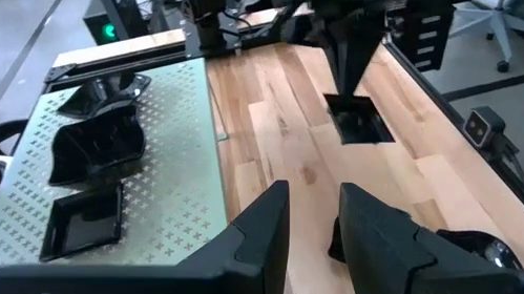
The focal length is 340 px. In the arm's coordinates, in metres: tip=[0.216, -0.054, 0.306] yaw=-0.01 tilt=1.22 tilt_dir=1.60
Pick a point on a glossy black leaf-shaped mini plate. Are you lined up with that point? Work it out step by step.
Glossy black leaf-shaped mini plate: at (99, 143)
Where the gripper would land if lowered vertically: below the image
Gap right in the image: about -0.235 m
Gap up in the image: about 0.210 m
Image right, in the arm's axes = (cos(yaw), sin(yaw)) = (cos(-0.01), sin(-0.01)) = (1.000, -0.010)
Image up, in the arm's axes = (-sin(yaw), cos(yaw)) = (0.010, 1.000)
Move = gap right * image right + gap up * image up = -0.235 * (1.000, -0.010) + 0.210 * (0.010, 1.000) = (-0.233, 0.212) m
Goal = tip + move = (0.216, -0.054) + (-0.233, 0.212) = (-0.017, 0.158) m
Distance to move = sqrt((-0.233)^2 + 0.212^2) = 0.315 m
Lined up (within 0.02 m)? 0.315 >= 0.02, so no
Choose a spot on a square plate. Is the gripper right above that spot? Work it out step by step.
Square plate: at (84, 219)
Where the gripper would land if lowered vertically: below the image
Gap right in the image: about -0.210 m
Gap up in the image: about 0.113 m
Image right, in the arm's axes = (cos(yaw), sin(yaw)) = (cos(-0.01), sin(-0.01)) = (1.000, -0.010)
Image up, in the arm's axes = (-sin(yaw), cos(yaw)) = (0.010, 1.000)
Move = gap right * image right + gap up * image up = -0.210 * (1.000, -0.010) + 0.113 * (0.010, 1.000) = (-0.209, 0.115) m
Goal = tip + move = (0.216, -0.054) + (-0.209, 0.115) = (0.007, 0.061) m
Distance to move = sqrt((-0.209)^2 + 0.115^2) = 0.239 m
Lined up (within 0.02 m)? 0.239 >= 0.02, so no
